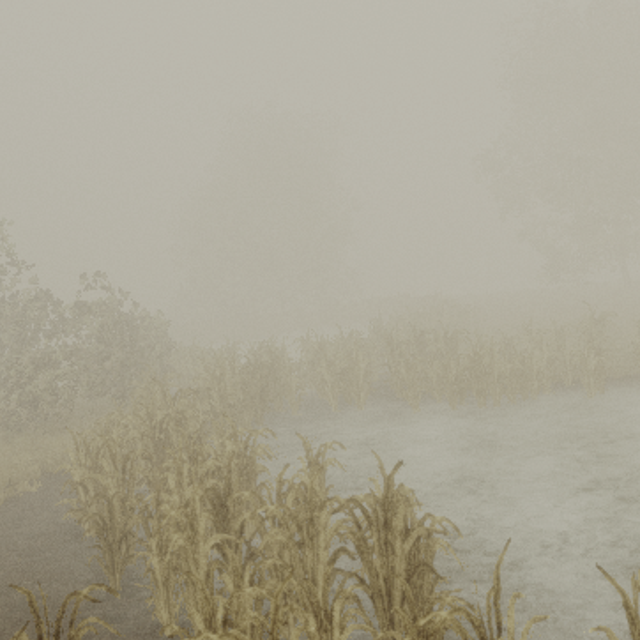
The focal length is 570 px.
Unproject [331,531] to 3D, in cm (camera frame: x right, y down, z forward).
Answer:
(11, 212, 595)

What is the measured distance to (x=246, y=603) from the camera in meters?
5.43

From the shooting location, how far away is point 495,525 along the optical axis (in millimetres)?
8491

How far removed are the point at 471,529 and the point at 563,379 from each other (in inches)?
361

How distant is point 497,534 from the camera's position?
8.23m

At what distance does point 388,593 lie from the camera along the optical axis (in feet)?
17.8

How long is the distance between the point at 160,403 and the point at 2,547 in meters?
3.72

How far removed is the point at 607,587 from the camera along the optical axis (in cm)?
673

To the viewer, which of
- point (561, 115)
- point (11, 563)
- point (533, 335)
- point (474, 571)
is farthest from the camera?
point (561, 115)

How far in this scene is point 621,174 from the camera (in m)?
33.4

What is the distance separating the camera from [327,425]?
14931 millimetres

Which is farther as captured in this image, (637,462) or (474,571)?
(637,462)

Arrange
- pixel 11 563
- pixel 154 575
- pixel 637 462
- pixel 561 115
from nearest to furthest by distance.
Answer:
pixel 154 575, pixel 11 563, pixel 637 462, pixel 561 115

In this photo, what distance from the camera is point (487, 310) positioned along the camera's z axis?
111 feet

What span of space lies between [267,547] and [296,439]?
25.0ft

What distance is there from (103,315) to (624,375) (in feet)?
50.8

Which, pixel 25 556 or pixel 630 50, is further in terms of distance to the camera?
pixel 630 50

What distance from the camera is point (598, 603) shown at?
646cm

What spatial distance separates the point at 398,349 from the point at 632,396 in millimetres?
5851

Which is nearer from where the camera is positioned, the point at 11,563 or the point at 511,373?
the point at 11,563
